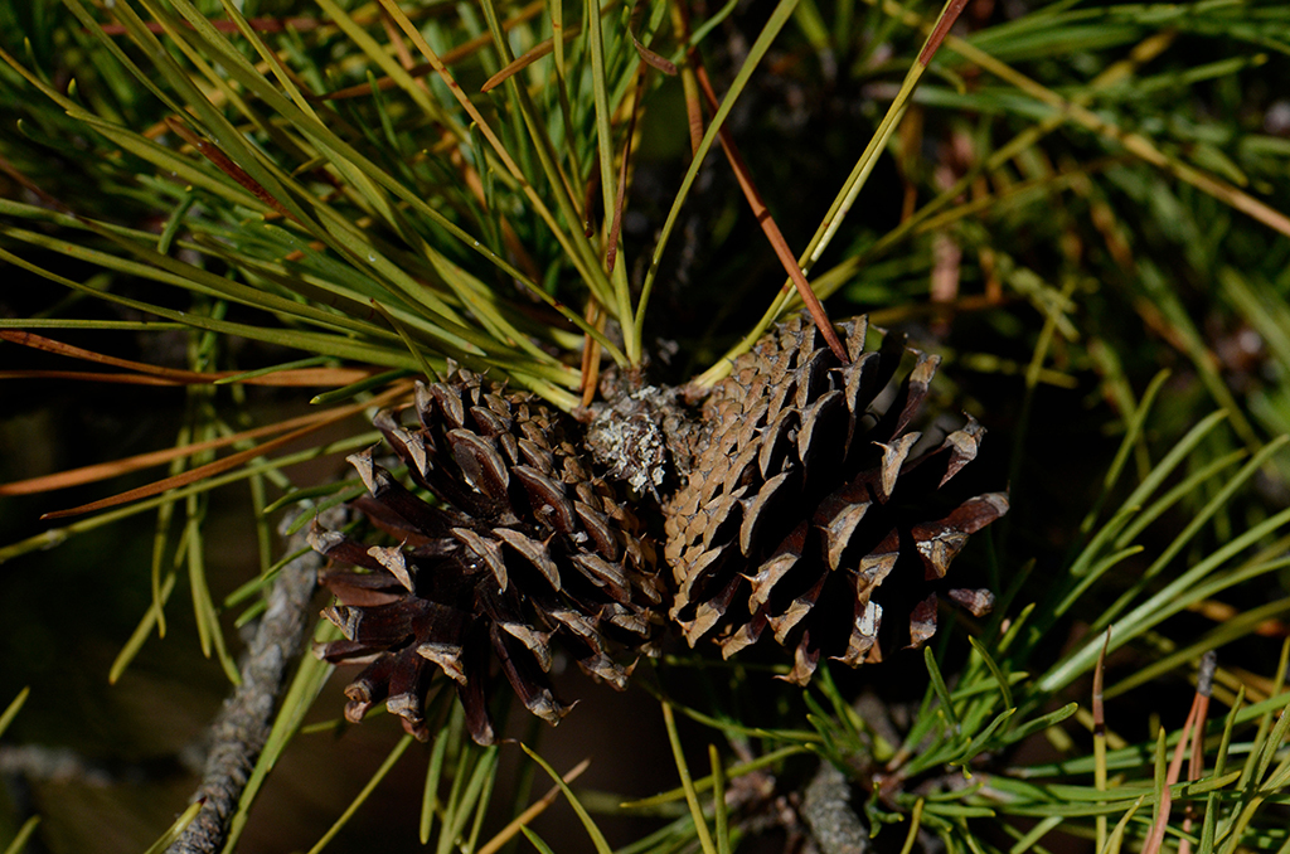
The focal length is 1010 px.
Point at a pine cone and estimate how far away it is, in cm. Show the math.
Pixel: (485, 561)
Opposite edges: (423, 736), (537, 403)
Span in the image = sqrt((537 - 423)^2 + (736 - 403)^2) = 352 px
True span: about 4.7 cm
Distance from the camera = focal length * true span / span in the image = 1010 * 4.7 / 352 = 13.5 cm
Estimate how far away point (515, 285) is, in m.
0.168
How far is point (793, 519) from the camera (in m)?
0.135
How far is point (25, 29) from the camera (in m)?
0.166
